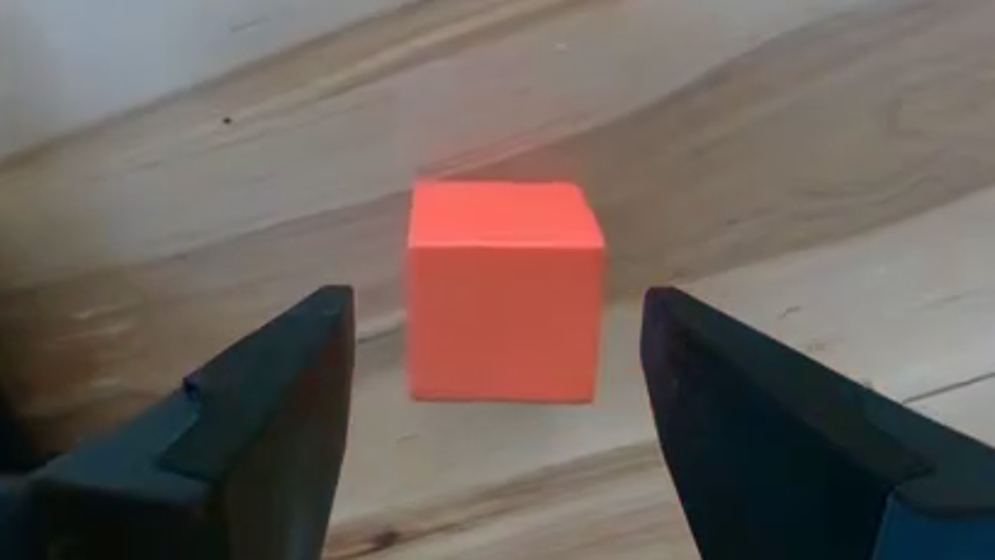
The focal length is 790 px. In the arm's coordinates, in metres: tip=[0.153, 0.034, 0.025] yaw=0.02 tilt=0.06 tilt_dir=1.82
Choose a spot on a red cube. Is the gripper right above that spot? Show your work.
Red cube: pixel (504, 288)
Spot straight below the gripper: (509, 299)
Offset right in the picture: about 0.000 m
Offset up in the picture: about 0.001 m
Picture right, in the arm's axes = (cos(yaw), sin(yaw)) = (cos(0.02), sin(0.02)) = (1.000, 0.020)
Picture up, in the arm's axes = (-sin(yaw), cos(yaw)) = (-0.020, 1.000)
Move = offset right * picture right + offset up * picture up = 0.000 * (1.000, 0.020) + 0.001 * (-0.020, 1.000) = (0.000, 0.001) m
Goal = tip + move = (0.153, 0.034) + (0.000, 0.001) = (0.153, 0.035) m
Length of the move = sqrt(0.000^2 + 0.001^2) = 0.001 m
Lined up (within 0.02 m)? 0.001 < 0.02, so yes
